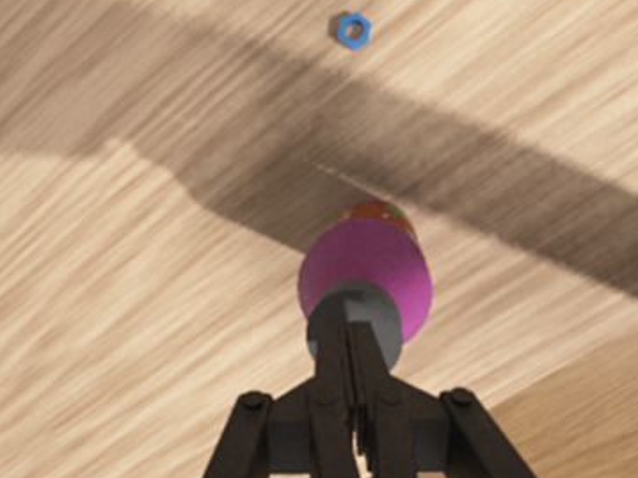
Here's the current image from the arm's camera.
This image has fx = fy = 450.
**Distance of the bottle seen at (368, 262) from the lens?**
Approx. 16.6 cm.

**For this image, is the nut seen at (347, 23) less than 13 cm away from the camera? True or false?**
False.

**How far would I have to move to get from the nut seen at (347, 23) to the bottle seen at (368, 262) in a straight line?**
Approx. 18.2 cm.

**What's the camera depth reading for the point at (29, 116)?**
Approx. 33.0 cm.

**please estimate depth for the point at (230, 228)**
Approx. 32.1 cm.

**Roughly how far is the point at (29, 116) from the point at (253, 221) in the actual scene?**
Approx. 19.0 cm.

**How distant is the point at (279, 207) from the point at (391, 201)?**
Approx. 7.6 cm.

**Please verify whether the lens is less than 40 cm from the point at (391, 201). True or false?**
True.

